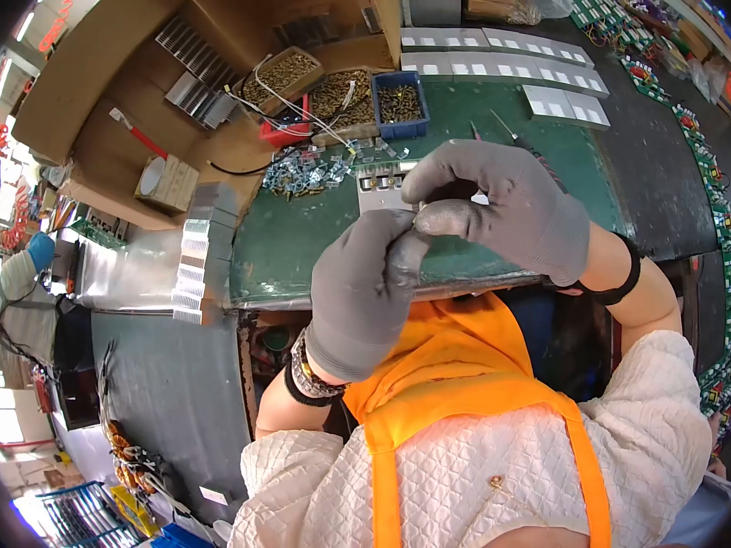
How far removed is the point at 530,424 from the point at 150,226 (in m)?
0.844

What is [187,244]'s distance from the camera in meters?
0.460

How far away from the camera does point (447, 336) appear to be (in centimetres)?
54.4

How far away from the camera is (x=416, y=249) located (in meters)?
0.181

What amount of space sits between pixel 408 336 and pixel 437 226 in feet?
1.444

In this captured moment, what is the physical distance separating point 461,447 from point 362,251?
17.6 centimetres

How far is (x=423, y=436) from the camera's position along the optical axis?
21.4 cm

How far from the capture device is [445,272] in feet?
1.416

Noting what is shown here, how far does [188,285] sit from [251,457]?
1.104ft

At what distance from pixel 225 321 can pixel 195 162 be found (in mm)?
401

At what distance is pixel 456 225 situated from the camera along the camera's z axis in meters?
0.163

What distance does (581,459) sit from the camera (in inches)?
5.43

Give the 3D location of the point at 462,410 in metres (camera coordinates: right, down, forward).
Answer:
(0.081, 0.116, 0.208)

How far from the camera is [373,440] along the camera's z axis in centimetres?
22.8

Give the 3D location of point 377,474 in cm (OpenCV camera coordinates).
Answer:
(0.9, 16.6, 18.9)

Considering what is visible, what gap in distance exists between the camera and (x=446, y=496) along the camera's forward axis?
14.9 centimetres

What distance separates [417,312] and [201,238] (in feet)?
1.566

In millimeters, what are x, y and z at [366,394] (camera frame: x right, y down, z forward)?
(0, 238, 521)
